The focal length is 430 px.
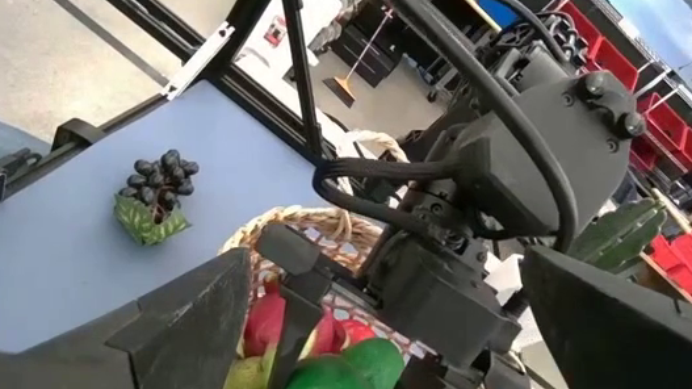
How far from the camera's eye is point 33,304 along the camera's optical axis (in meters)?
0.355

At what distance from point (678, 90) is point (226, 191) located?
190.98 inches

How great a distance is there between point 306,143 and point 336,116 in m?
2.029

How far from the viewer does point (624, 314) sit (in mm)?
73

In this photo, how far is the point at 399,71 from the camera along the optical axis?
412.2 centimetres

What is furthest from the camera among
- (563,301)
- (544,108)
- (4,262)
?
(4,262)

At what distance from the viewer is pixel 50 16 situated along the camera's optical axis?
1.716 meters

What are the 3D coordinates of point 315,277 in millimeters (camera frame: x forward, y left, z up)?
(230, 16, -45)

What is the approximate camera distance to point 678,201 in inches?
145.40

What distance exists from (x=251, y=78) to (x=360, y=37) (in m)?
2.832

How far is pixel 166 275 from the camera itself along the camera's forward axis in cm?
44.8

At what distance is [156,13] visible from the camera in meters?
0.714

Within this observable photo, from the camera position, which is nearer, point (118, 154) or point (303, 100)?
point (118, 154)

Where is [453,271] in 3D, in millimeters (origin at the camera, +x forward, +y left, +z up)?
(205, -52, -37)

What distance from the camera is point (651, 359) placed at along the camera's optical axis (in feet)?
0.221

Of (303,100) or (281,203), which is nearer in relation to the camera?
(281,203)

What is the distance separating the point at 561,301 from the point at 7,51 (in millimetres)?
1947

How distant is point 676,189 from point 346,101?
10.164ft

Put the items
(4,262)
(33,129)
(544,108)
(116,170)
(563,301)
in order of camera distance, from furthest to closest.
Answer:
(33,129) > (116,170) > (4,262) > (544,108) > (563,301)

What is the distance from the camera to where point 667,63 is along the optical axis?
159.82 inches

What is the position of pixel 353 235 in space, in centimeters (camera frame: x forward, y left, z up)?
(38.2, -0.7, -3.7)

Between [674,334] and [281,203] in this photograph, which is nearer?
[674,334]

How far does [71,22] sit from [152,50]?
335 mm
